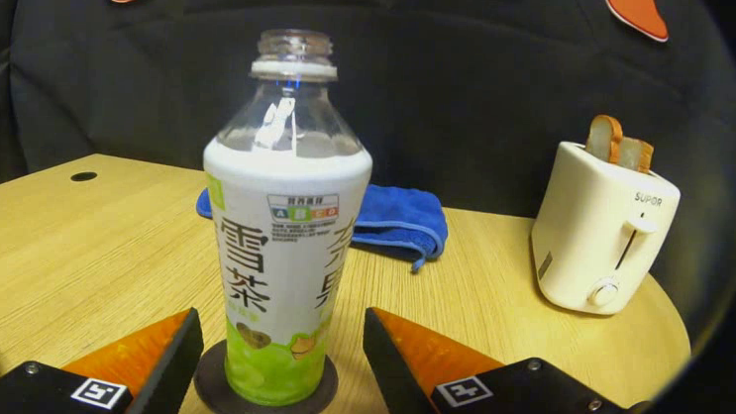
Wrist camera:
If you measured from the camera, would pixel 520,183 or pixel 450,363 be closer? Pixel 450,363.
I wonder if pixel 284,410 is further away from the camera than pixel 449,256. No.
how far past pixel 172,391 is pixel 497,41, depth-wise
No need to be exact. 10 in.
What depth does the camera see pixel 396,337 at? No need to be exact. 5 in.
